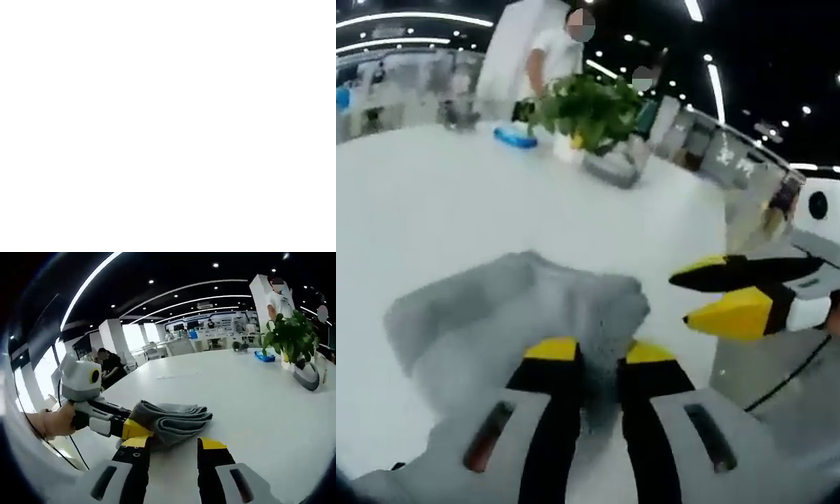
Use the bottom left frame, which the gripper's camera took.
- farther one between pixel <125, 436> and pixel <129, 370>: Pixel <129, 370>
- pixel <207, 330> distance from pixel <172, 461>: 314.6 cm
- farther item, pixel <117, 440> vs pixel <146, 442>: Pixel <117, 440>
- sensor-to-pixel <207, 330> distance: 268.2 cm
